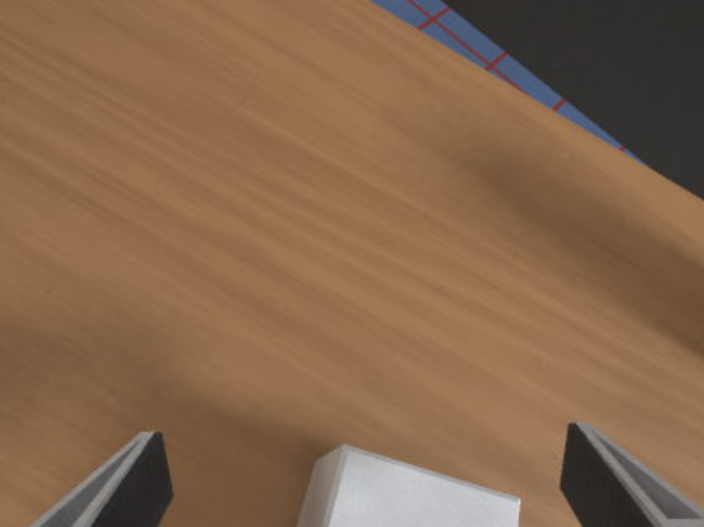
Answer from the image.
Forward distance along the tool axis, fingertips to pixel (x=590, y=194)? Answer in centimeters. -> 15.7
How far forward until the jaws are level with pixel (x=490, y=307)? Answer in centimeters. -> 10.2
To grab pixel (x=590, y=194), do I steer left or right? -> right
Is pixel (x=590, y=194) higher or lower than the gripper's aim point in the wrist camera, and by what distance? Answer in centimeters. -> up by 3.8
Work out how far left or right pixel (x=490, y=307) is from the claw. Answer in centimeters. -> right by 5.3
